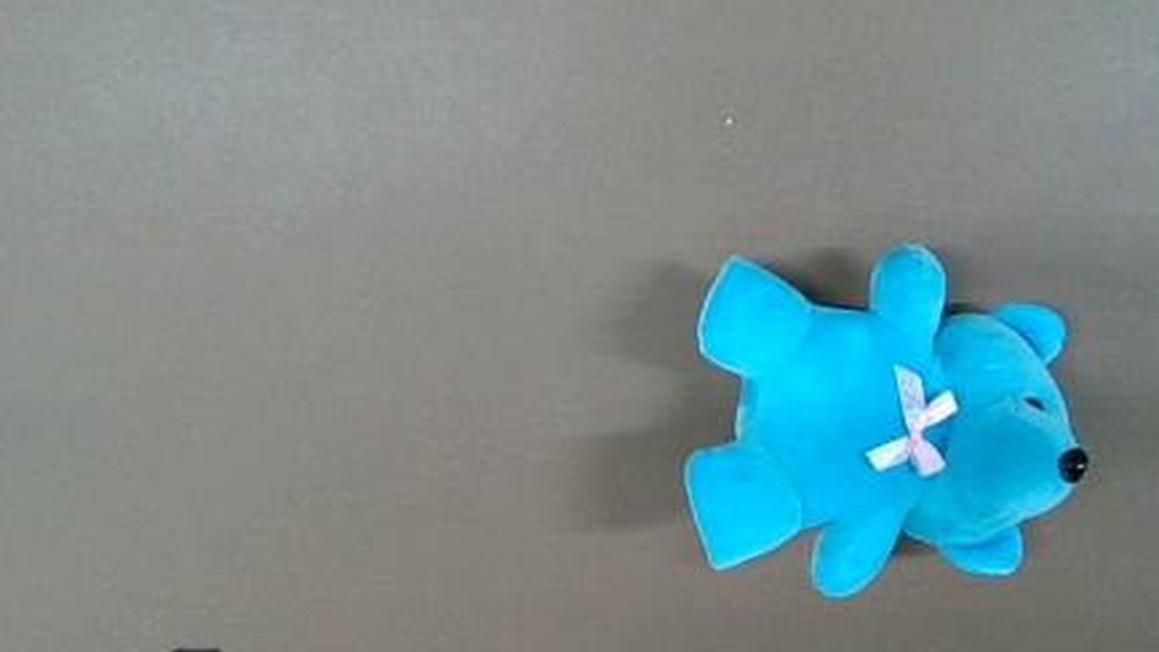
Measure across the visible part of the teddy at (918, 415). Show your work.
Physical span ≈ 16.5 cm
Opposite edges: (734, 430), (1064, 404)
Span in the image = √((1064 - 734)² + (430 - 404)²) = 331 px
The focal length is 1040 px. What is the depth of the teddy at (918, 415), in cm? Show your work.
Distance = focal length × physical span / span in the image = 1040 × 16.5 / 331 = 51.8 cm
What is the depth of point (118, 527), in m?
0.575
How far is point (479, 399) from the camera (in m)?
0.555
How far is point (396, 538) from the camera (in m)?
0.570
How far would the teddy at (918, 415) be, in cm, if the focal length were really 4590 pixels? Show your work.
Distance = focal length × physical span / span in the image = 4590 × 16.5 / 331 = 228.8 cm
